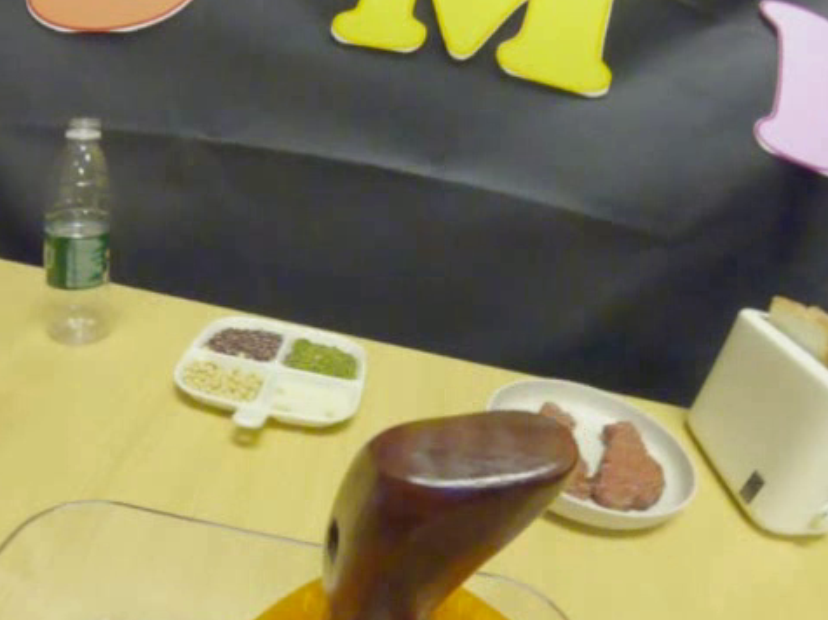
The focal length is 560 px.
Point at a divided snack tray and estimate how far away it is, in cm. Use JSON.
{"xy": [271, 373], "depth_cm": 47.6}
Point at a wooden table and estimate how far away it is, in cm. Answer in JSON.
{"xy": [30, 417], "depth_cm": 36.0}
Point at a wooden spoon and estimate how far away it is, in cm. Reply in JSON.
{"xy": [445, 486], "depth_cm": 7.3}
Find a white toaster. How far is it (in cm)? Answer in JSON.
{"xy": [797, 417], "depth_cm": 36.9}
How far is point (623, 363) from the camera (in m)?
0.727
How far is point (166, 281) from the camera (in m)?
0.702
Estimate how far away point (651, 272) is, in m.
0.669
